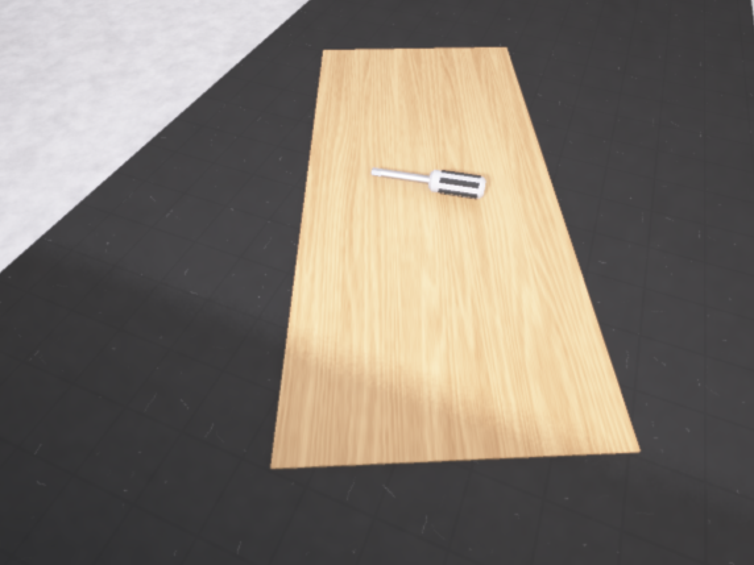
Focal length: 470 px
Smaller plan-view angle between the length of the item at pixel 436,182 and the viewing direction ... 72 deg
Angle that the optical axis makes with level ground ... 55 deg
